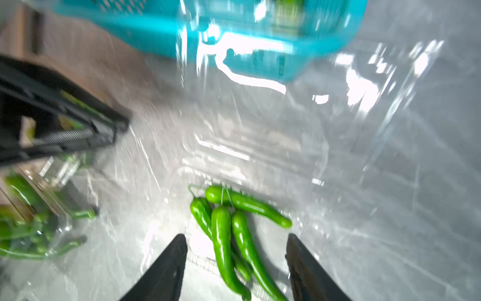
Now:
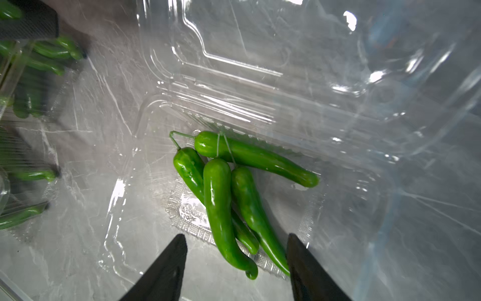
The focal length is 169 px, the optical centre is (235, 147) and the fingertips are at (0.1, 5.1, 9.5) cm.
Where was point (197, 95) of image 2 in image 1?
[209, 162]
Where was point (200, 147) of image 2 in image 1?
[209, 196]
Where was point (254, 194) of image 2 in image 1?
[248, 232]
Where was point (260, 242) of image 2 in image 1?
[253, 271]
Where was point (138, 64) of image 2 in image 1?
[166, 132]
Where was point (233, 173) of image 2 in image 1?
[232, 216]
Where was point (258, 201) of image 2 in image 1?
[250, 238]
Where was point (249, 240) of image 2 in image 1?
[244, 269]
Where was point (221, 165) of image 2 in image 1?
[224, 210]
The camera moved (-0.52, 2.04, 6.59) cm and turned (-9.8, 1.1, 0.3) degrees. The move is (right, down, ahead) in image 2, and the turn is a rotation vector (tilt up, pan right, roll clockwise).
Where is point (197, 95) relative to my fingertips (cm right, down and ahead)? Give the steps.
Match in image 1: (209, 162)
Lens distortion: small, but non-square pixels can throw off triangulation
Estimated depth ≈ 17.5 cm
Right of the camera ≈ -4.0 cm
Down from the camera ≈ -5.0 cm
From the fingertips = (right, down, depth) − fingertips = (-4.0, -5.0, 17.5) − (0.1, 5.1, 9.5) = (-4.1, -10.1, 8.0) cm
Is that point where the fingertips would close? no
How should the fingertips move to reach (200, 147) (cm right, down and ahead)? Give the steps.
Match in image 1: (209, 196)
Lens distortion: small, but non-square pixels can throw off triangulation
Estimated depth ≈ 15.2 cm
Right of the camera = (x − centre x) × depth / focal length = (200 − 235) × 15.2 / 169 = -3.1 cm
Down from the camera = (y − centre y) × depth / focal length = (147 − 147) × 15.2 / 169 = 0.0 cm
From the fingertips = (right, down, depth) − fingertips = (-3.1, 0.0, 15.2) − (0.1, 5.1, 9.5) = (-3.2, -5.1, 5.7) cm
Is that point where the fingertips would close? no
